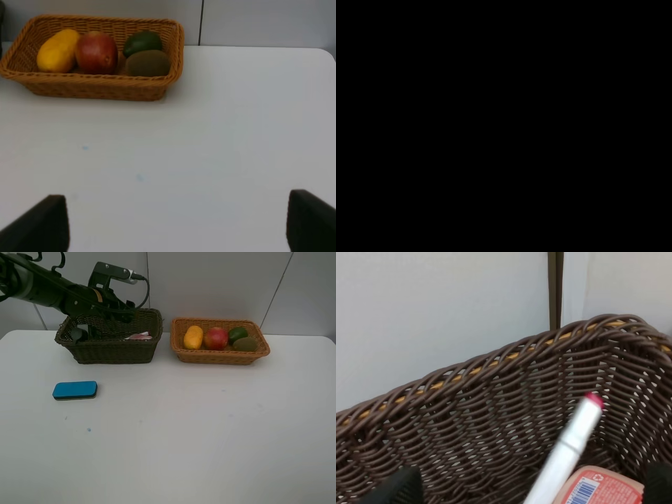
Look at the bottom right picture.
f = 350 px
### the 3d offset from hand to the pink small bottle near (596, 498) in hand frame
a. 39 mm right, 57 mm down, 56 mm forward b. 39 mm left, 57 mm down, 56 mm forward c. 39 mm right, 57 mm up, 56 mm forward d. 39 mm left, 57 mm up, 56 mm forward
a.

